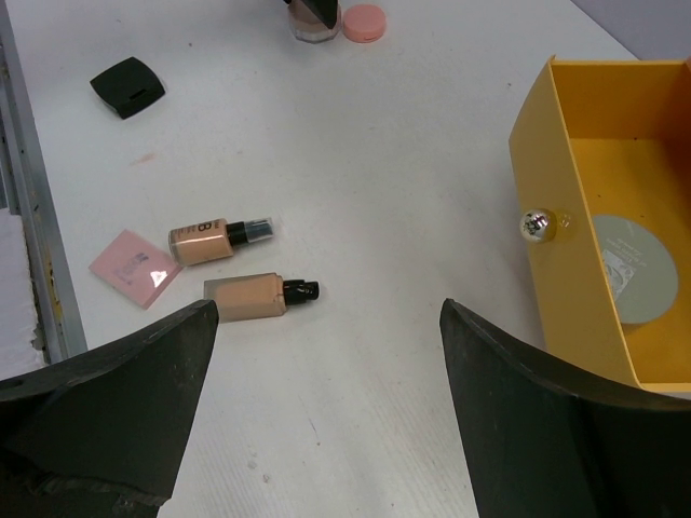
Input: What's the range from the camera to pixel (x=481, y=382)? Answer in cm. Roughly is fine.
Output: 11 cm
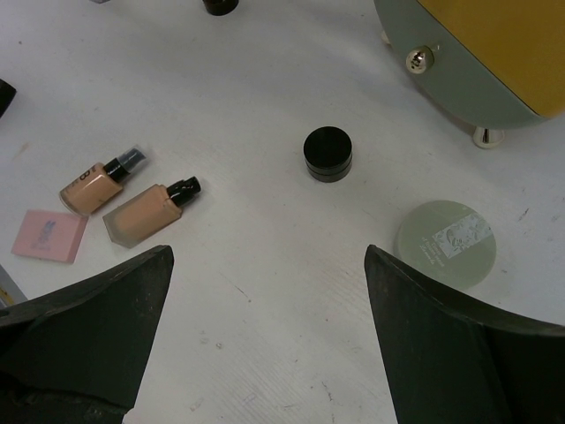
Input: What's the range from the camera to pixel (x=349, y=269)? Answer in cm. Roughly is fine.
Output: 31 cm
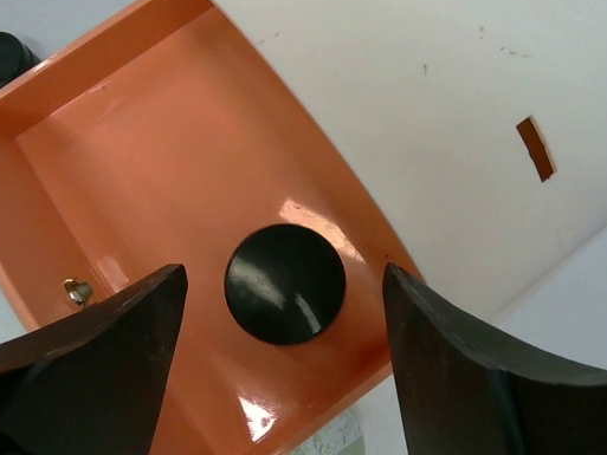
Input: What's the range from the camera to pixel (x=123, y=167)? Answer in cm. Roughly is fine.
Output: 22 cm
